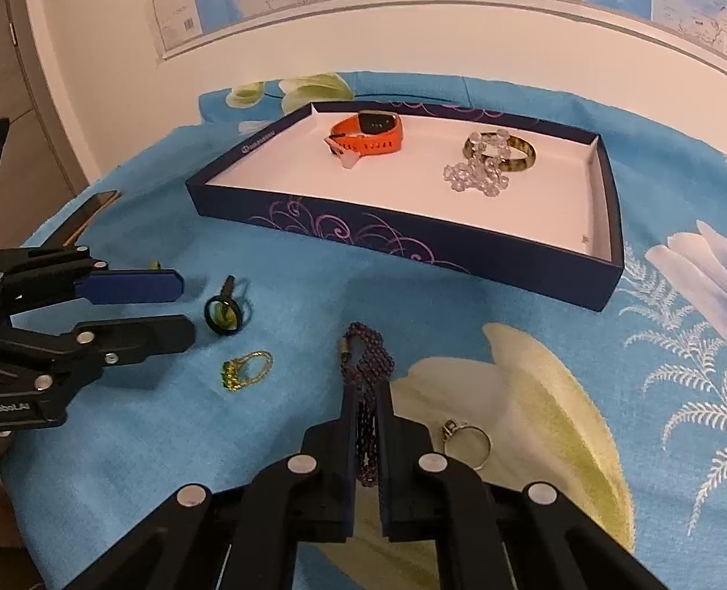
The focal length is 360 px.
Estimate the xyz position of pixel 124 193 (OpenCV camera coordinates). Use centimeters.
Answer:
(-28.3, -12.4, 33.8)

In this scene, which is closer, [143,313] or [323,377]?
[323,377]

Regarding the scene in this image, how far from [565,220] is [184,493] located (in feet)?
0.788

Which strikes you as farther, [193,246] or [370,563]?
[193,246]

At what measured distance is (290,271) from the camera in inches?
7.81

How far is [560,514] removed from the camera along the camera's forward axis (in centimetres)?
5.6

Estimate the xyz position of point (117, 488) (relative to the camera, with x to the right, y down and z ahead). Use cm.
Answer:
(-11.3, 8.7, 11.4)

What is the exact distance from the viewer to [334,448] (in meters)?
0.086

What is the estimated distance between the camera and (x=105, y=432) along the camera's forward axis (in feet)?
0.442

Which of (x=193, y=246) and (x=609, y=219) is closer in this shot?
(x=609, y=219)

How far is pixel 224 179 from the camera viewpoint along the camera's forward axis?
0.277 metres

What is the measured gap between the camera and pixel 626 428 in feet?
0.352

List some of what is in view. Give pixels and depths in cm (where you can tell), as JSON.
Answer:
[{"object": "dark purple beaded bracelet", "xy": [369, 357]}, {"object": "phone", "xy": [93, 208], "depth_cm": 32.3}, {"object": "silver ring", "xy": [467, 438]}]

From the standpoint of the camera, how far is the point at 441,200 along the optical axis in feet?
0.746

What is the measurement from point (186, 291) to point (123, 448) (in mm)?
103

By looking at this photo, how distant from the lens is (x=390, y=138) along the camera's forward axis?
278mm

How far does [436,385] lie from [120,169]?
536 mm

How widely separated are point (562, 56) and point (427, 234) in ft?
0.959
